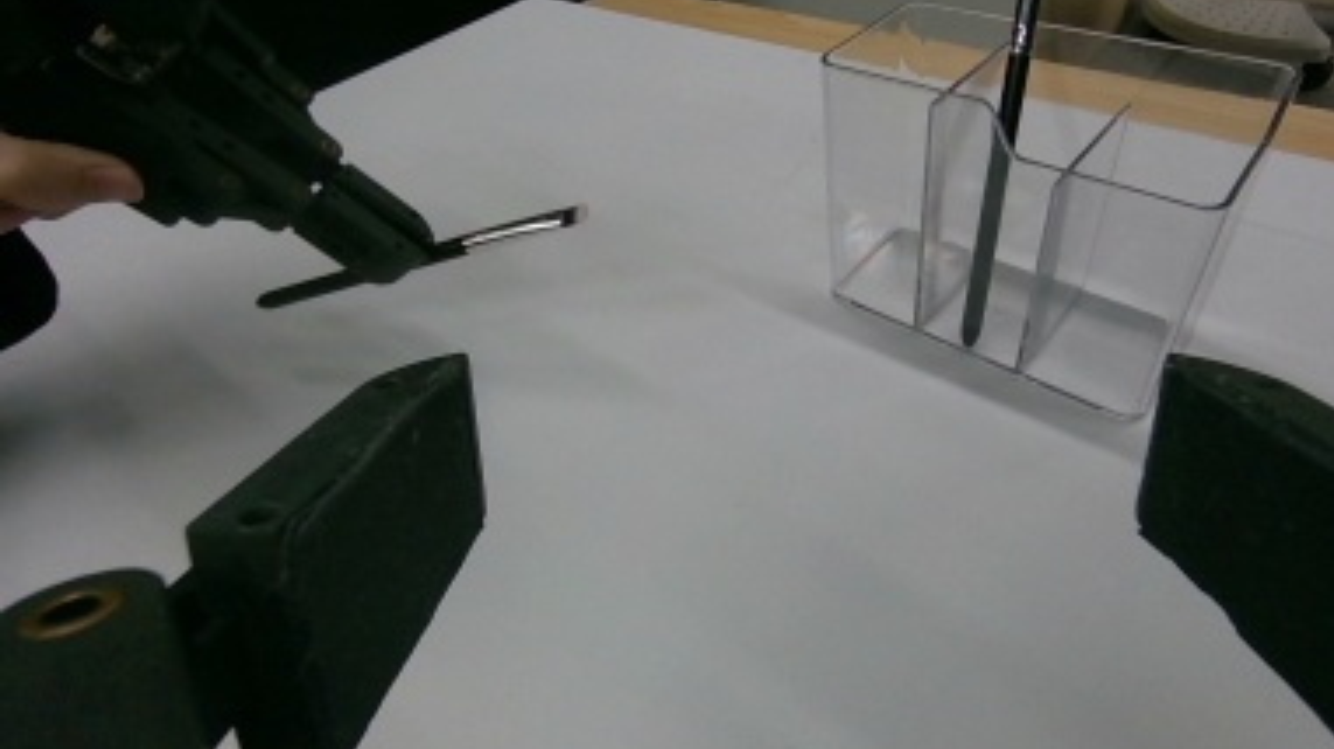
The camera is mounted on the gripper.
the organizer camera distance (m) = 0.25
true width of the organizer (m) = 0.13
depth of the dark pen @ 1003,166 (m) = 0.23
